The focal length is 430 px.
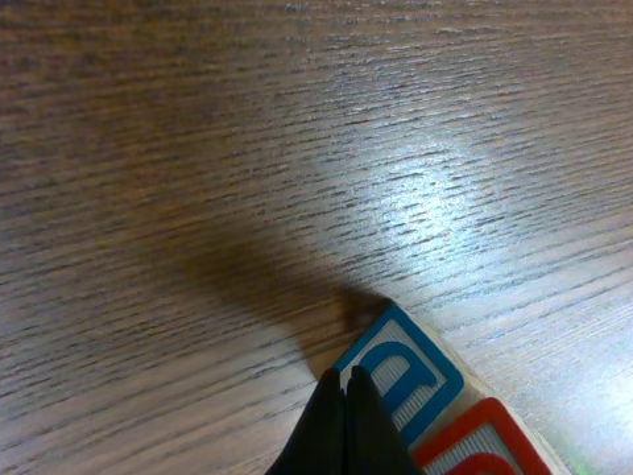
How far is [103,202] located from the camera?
7.1 centimetres

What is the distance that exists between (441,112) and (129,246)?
0.218ft

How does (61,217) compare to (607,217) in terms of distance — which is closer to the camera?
(61,217)

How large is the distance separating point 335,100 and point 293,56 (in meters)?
0.011

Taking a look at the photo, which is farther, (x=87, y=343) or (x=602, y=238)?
(x=602, y=238)

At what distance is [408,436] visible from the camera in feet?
0.294

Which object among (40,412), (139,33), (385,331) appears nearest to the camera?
(139,33)

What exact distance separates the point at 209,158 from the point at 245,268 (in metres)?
0.024

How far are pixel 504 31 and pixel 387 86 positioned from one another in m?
0.030

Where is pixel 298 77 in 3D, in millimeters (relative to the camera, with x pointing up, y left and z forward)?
(28, 3, 74)

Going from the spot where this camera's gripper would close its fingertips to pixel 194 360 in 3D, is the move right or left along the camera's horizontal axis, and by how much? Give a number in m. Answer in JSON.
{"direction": "left", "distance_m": 0.032}

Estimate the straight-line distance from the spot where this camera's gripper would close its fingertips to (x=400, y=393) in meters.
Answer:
0.013

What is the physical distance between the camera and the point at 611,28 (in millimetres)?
98

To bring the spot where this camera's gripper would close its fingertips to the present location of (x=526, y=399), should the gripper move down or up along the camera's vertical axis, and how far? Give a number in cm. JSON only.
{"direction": "down", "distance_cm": 3.5}

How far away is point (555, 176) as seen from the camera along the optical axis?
4.51 inches

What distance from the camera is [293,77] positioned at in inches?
2.91

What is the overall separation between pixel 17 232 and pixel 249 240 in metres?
0.037

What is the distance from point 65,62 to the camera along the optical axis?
0.061m

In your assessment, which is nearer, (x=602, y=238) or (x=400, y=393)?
(x=400, y=393)

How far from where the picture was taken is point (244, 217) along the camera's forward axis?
0.083 m

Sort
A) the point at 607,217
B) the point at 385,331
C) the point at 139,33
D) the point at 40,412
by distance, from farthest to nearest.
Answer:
1. the point at 607,217
2. the point at 385,331
3. the point at 40,412
4. the point at 139,33

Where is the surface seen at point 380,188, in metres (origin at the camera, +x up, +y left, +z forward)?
(0.011, -0.014, 0.092)

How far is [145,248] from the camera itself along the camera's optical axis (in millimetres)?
78

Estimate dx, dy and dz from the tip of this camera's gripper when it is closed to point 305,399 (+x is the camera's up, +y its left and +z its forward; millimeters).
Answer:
(-9, 9, 20)

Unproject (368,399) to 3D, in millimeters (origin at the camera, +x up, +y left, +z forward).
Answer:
(-29, -10, 77)

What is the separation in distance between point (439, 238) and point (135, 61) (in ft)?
0.250

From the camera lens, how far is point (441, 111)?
0.089 m
